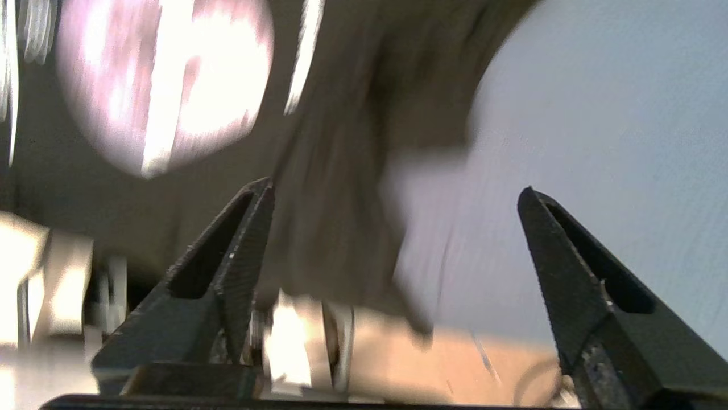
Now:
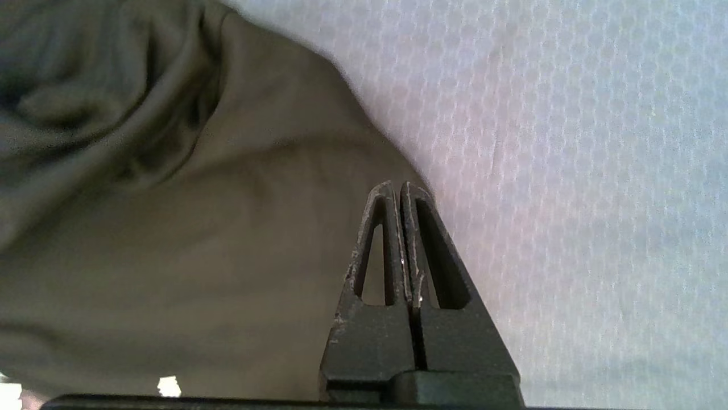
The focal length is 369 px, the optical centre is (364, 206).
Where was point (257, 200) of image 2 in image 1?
out of view
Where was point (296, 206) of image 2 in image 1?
out of view
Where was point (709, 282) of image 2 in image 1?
out of view
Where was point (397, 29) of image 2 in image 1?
out of view
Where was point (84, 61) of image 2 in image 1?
out of view
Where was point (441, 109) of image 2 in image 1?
out of view
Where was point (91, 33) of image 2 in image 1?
out of view
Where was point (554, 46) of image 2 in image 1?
out of view
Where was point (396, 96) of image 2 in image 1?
out of view
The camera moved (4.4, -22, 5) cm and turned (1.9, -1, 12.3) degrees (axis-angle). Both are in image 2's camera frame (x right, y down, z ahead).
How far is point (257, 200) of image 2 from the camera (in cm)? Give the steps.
In image 1: out of view, so can't triangulate
Estimated depth ≈ 15.1 cm
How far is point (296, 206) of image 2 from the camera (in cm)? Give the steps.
In image 1: out of view, so can't triangulate
Estimated depth ≈ 15.2 cm
